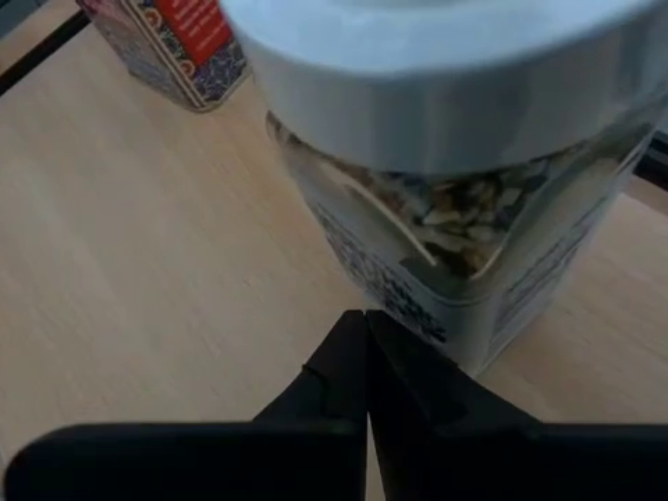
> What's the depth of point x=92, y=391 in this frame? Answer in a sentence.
The depth of point x=92, y=391 is 14.8 cm.
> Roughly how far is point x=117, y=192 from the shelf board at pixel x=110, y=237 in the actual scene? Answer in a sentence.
Point x=117, y=192 and the shelf board at pixel x=110, y=237 sit about 2.1 cm from each other.
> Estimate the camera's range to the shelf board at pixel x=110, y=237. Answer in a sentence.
The shelf board at pixel x=110, y=237 is at a depth of 17.5 cm.
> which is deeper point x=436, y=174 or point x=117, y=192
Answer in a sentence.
Looking at point x=436, y=174 and point x=117, y=192, the one further back is point x=117, y=192.
